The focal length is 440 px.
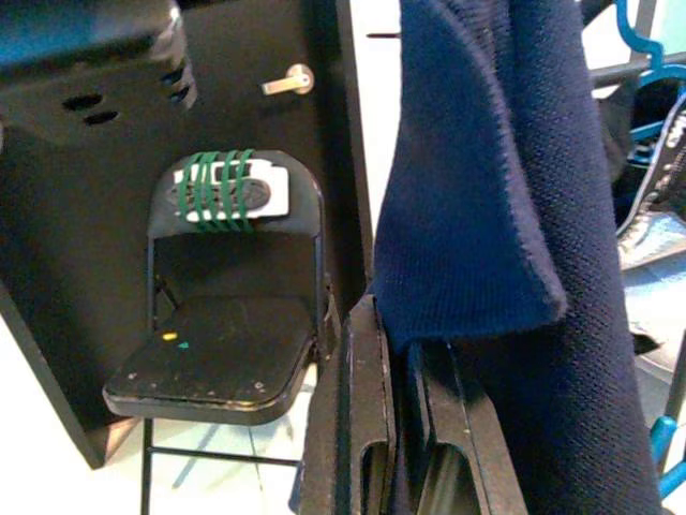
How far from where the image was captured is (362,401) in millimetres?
70

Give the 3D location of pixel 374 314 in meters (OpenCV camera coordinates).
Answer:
(0.006, 0.013, 0.088)

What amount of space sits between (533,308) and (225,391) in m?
0.705

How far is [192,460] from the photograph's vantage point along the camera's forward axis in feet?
3.300

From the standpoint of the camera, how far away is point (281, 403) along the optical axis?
2.231 ft

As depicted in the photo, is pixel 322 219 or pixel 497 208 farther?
pixel 322 219

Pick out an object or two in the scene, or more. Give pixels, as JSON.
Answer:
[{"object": "black folding chair", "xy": [219, 353]}, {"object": "dark cabinet", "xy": [95, 215]}]

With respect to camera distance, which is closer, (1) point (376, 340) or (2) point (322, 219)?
(1) point (376, 340)

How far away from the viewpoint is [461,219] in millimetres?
73

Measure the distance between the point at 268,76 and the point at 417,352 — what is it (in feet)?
2.934

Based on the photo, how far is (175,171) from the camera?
0.837 m

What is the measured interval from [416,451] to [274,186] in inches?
31.82

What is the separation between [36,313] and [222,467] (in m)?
0.508

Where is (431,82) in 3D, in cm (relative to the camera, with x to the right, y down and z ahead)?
(1.5, -2.9, 7.5)

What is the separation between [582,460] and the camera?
7.5cm

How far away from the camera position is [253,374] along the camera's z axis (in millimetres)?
724

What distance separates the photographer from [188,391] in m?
0.714
